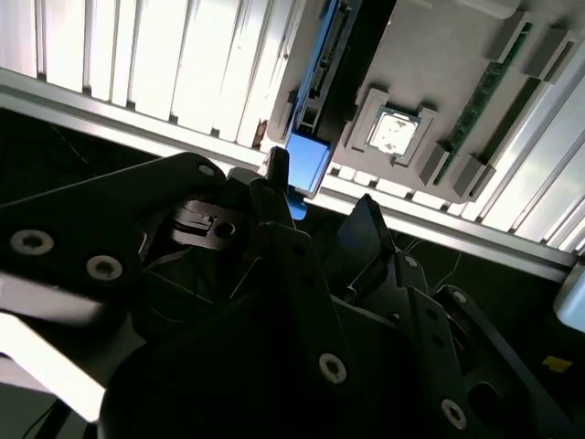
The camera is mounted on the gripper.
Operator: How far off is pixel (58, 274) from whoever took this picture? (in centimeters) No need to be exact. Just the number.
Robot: 6
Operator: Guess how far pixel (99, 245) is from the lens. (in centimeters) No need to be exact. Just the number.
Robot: 7
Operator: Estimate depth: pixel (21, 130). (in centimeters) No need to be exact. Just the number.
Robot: 121
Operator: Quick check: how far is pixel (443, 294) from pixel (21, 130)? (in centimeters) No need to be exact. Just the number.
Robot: 149
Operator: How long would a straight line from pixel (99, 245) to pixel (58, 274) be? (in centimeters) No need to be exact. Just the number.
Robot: 1
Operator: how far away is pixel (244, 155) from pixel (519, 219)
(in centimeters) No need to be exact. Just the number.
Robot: 29
